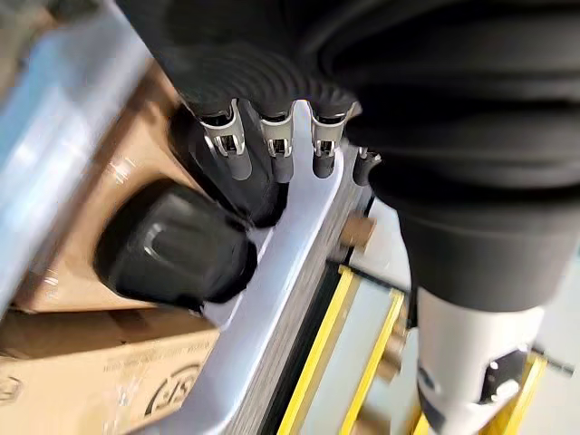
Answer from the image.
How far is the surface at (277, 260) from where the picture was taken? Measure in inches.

Roughly 18.9in

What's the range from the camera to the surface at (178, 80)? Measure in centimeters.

Roughly 8.4cm

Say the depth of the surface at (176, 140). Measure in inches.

Roughly 10.3in

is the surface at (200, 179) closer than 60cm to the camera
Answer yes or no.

Yes

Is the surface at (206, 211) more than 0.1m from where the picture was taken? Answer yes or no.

Yes

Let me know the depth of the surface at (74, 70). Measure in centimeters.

Roughly 16.5cm

